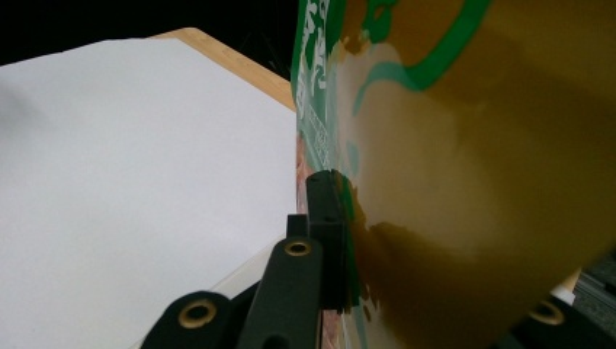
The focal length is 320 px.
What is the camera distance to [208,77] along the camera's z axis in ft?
1.67

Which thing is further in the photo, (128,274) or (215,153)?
(215,153)

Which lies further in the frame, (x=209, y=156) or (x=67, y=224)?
(x=209, y=156)

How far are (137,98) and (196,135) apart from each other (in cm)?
13.4

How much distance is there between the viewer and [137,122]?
420mm

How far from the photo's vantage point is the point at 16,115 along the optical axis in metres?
0.42

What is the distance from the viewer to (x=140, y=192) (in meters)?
0.34

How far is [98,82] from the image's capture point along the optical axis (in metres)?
0.48

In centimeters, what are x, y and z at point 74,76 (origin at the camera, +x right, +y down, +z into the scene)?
(-36.4, -15.3, 49.0)

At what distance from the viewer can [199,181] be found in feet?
1.16

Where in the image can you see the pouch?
[467, 162]

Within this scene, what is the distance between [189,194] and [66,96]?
11.04 inches

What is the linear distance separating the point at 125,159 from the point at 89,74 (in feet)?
0.74

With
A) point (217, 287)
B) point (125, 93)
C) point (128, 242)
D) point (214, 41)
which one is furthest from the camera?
point (214, 41)

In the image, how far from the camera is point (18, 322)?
0.24 meters

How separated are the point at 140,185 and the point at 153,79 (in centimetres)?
23.1

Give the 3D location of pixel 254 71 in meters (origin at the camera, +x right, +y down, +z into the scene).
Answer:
(-0.090, -0.176, 0.545)

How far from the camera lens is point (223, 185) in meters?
0.35
